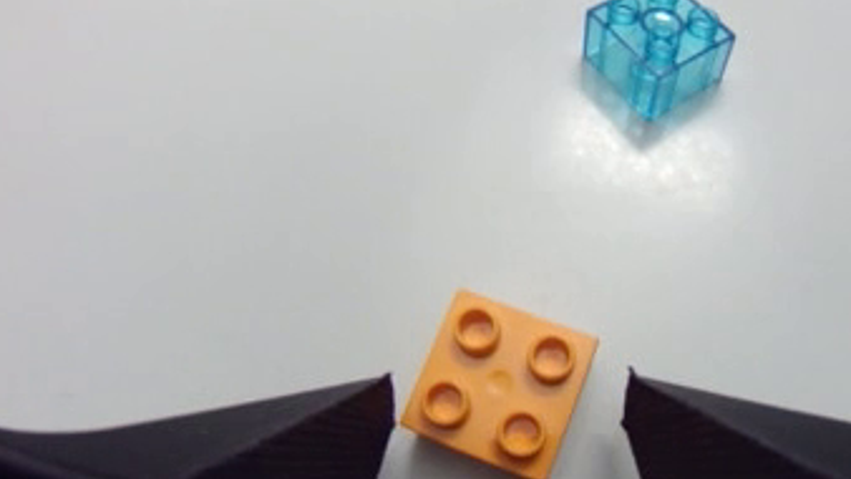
width (the orange square brick): 3.1 cm.
depth of the orange square brick: 10.9 cm.
